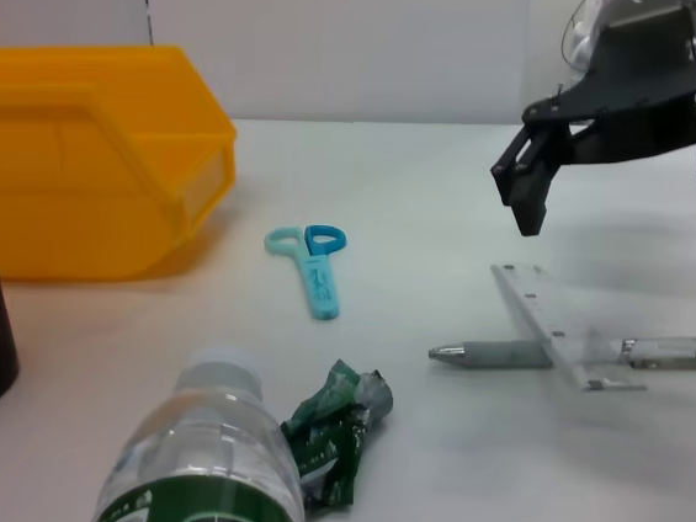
closer to camera (the pen located at column 508, row 355 vs the bottle located at column 206, row 472)	bottle
pixel column 674, row 244 vs the wrapper located at column 335, row 429 closest	wrapper located at column 335, row 429
more remote of pixel column 206, row 142 and the scissors located at column 313, row 269	pixel column 206, row 142
